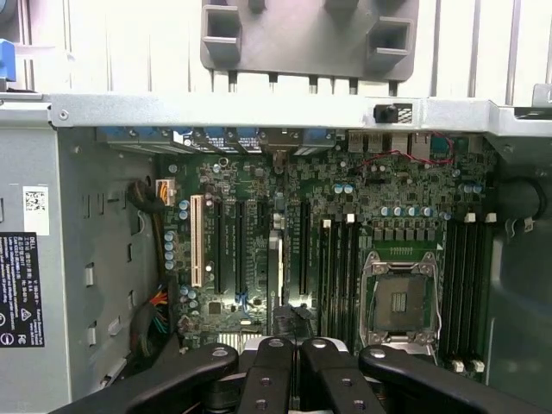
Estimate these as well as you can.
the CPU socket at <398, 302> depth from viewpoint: 0.34 metres
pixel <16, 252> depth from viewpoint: 0.18 metres
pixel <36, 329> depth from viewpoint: 0.18 metres
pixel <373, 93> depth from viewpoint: 0.34 metres
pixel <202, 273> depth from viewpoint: 0.32 metres
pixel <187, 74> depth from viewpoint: 0.33 metres
